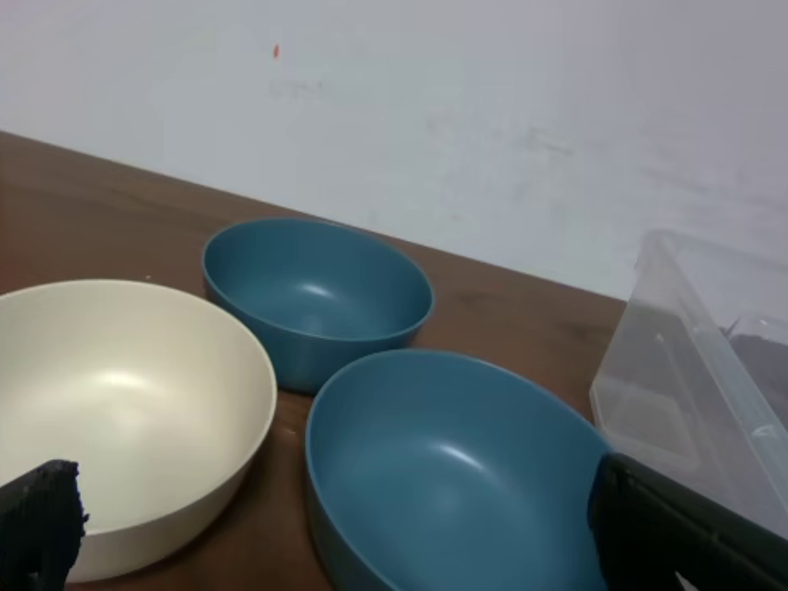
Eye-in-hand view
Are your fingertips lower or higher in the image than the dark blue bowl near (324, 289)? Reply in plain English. In the image, the fingertips appear lower than the dark blue bowl near (324, 289).
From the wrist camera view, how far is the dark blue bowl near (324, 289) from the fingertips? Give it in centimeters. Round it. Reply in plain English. roughly 37 centimetres
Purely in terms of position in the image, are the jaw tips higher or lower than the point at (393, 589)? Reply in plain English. In the image, the jaw tips appear higher than the point at (393, 589).
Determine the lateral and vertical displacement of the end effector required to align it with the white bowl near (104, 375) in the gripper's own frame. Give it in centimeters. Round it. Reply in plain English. You'd move 13 centimetres left and 11 centimetres down.
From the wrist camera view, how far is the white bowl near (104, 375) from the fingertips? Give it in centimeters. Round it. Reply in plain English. roughly 27 centimetres
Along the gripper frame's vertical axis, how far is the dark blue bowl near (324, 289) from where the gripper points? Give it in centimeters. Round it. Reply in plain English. It's 13 centimetres down.
